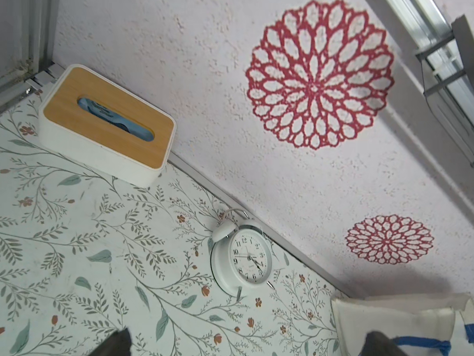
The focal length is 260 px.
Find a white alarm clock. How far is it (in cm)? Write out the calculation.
Location: (241, 252)
Endpoints: (211, 258), (271, 256)
Span in pixels = √((271 − 211)² + (258 − 256)²) = 60 px
Real span ≈ 11.7 cm
Distance from the camera = focal length × real span ÷ span in pixels = 260 × 11.7 ÷ 60 = 50.7 cm
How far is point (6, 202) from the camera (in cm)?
33.6
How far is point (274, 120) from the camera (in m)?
0.43
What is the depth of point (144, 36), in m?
0.39
